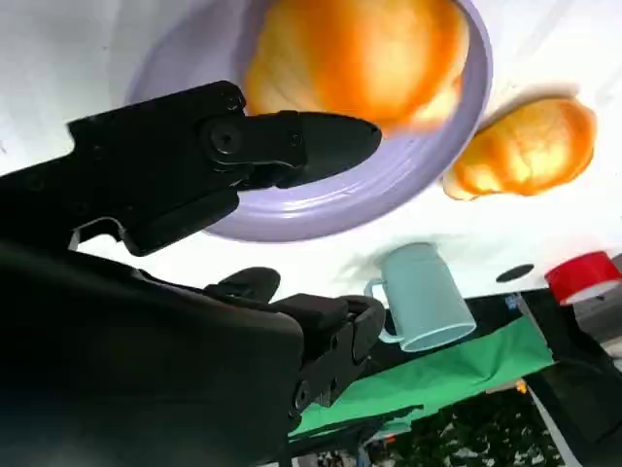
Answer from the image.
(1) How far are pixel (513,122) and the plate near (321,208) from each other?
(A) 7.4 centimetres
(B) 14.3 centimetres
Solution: (B)
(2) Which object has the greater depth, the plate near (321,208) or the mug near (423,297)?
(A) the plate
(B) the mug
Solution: (B)
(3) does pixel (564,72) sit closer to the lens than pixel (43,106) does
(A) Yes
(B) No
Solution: (B)
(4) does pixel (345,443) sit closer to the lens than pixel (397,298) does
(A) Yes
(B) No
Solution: (B)
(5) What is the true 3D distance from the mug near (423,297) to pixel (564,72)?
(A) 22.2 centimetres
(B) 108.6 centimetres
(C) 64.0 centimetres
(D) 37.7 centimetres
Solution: (A)
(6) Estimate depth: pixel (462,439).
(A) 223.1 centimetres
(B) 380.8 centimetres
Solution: (B)
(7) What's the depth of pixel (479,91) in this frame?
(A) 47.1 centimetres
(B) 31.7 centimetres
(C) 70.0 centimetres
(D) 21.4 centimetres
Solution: (D)
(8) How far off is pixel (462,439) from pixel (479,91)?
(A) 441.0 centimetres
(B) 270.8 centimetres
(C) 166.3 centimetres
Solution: (A)
